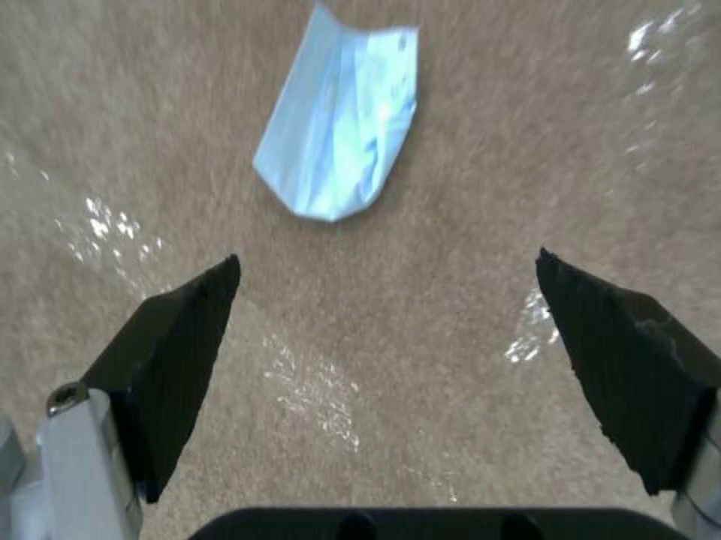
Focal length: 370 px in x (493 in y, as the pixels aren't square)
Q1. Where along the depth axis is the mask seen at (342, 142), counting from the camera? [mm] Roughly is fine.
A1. about 244 millimetres

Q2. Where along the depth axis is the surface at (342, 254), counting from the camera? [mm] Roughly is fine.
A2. about 265 millimetres

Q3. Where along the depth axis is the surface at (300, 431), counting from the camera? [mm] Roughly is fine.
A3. about 271 millimetres

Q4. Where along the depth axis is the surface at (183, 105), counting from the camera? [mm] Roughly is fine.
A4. about 274 millimetres

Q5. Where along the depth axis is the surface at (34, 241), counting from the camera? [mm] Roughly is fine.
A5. about 289 millimetres

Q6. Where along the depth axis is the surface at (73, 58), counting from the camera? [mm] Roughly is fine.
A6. about 282 millimetres

